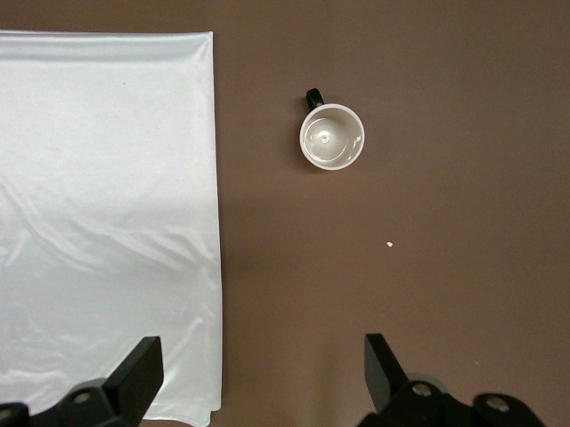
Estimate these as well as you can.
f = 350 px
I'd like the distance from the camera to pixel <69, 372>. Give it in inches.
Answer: 25.5in
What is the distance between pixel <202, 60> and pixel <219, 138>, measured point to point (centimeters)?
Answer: 12.8cm
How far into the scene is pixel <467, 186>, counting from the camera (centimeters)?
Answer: 59.6cm
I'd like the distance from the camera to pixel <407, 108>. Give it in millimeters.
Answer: 577mm
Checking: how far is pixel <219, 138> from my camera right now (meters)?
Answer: 0.584m
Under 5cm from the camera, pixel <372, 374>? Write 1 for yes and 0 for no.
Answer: 0
